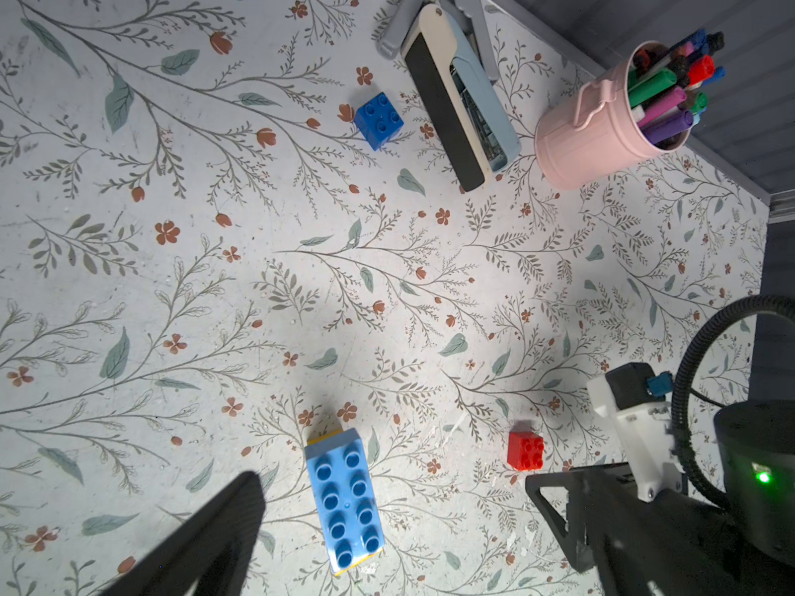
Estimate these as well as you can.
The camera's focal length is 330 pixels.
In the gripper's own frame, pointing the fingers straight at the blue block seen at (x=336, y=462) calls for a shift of 1.9 inches left and 3.0 inches down.
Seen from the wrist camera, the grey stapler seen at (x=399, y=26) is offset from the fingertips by 0.7 inches left.
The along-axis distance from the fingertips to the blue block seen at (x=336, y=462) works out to 2.6 inches.
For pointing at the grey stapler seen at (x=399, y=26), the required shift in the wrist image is up.
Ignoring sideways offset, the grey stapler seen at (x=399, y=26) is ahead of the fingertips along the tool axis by 12.5 inches.
